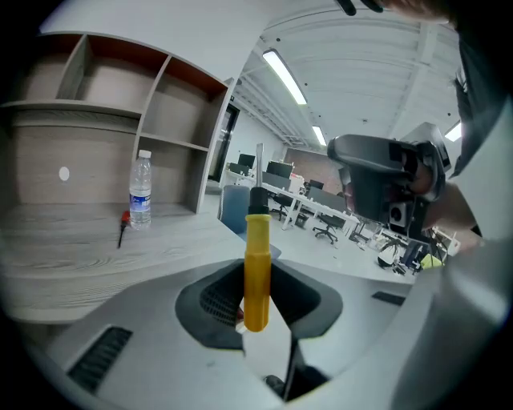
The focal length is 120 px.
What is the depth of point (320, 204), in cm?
205.1
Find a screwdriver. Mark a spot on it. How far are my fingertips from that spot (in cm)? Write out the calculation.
Where the fingertips would meet: pixel (264, 257), depth ~ 11.0 cm
Screwdriver: pixel (257, 272), depth ~ 8.7 cm
Forward = object depth - fingertip depth = 8.7 - 11.0 = -2.3 cm
Right of the fingertips ~ -0.7 cm
Down from the fingertips ~ 0.2 cm
Total distance = sqrt(forward**2 + right**2 + down**2) = sqrt((-2.3)**2 + (-0.7)**2 + 0.2**2) = 2.4 cm
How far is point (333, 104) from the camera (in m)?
1.910
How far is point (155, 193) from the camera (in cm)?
43.8
